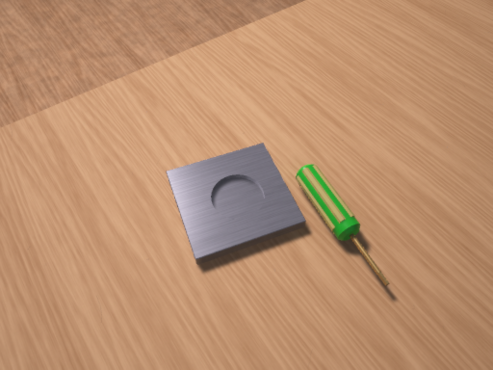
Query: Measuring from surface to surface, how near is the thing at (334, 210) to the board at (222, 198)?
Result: 1 centimeter
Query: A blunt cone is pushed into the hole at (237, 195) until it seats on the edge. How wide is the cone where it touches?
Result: 5 centimeters
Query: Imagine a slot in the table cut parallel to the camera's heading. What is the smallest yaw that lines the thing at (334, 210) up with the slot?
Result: 27 degrees
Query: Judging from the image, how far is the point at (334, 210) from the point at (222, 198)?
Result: 9 centimeters
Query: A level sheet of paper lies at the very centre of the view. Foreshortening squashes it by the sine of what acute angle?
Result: 55 degrees
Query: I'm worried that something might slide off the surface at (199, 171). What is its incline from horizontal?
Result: 0 degrees
